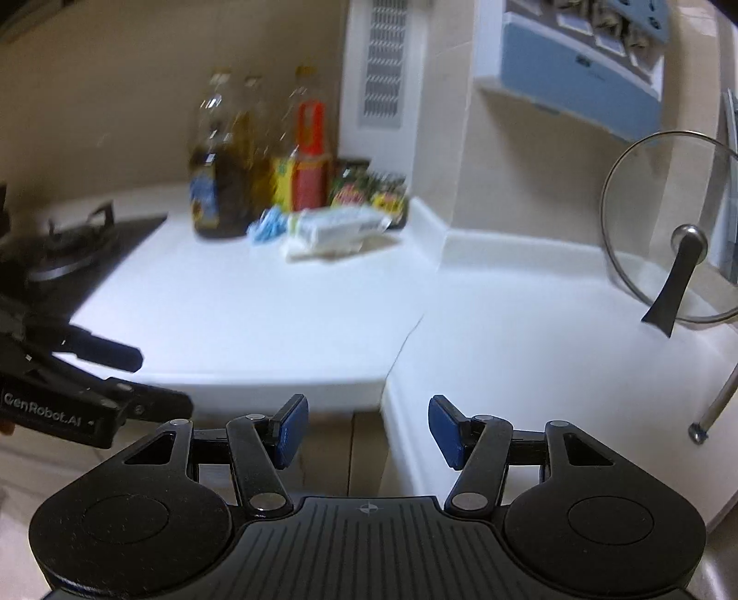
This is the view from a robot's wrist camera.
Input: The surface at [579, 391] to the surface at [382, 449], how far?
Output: approx. 9 inches
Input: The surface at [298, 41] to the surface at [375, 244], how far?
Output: approx. 19 inches
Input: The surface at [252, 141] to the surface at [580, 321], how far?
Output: approx. 22 inches
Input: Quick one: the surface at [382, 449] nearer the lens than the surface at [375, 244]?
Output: yep
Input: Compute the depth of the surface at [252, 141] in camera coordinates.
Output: approx. 19 inches
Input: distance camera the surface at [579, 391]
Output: approx. 11 inches
